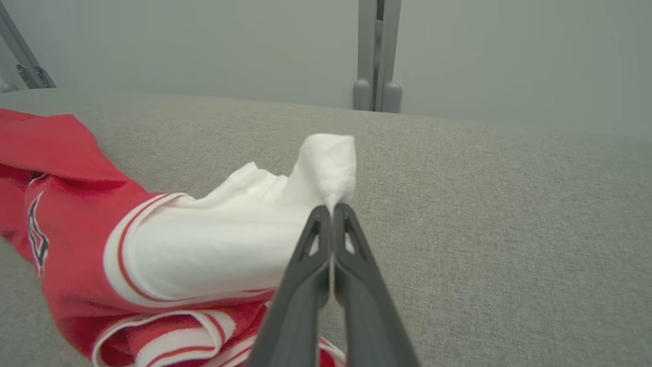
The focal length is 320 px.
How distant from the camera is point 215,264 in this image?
0.128 metres

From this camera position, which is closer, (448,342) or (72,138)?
(448,342)

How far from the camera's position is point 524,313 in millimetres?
193

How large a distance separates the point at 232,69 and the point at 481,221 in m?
0.711

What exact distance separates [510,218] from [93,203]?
0.296m

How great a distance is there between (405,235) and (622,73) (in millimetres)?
629

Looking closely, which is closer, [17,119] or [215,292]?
[215,292]

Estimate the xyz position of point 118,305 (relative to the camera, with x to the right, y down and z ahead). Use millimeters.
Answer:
(-94, 56, 141)

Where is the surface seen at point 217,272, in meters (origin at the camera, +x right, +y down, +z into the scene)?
(-0.044, 0.036, 0.129)

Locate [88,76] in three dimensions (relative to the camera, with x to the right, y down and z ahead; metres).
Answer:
(-0.694, -0.312, 0.911)

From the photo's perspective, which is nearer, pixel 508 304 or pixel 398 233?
pixel 508 304

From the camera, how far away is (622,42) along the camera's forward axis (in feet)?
1.767

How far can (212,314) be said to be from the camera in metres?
0.146

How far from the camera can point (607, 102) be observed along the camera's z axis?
1.996 ft

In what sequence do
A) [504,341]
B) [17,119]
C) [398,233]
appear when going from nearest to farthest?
1. [504,341]
2. [398,233]
3. [17,119]

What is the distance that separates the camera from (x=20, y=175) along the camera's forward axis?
10.11 inches

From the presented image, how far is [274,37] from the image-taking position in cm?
70.5

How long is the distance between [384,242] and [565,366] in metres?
0.122

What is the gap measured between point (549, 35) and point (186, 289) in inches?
27.52

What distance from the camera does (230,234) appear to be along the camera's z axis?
13.0 cm

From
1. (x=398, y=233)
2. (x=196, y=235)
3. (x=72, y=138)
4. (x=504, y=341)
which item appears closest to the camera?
(x=196, y=235)

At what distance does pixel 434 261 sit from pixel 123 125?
371 mm

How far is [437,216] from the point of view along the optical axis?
0.820ft
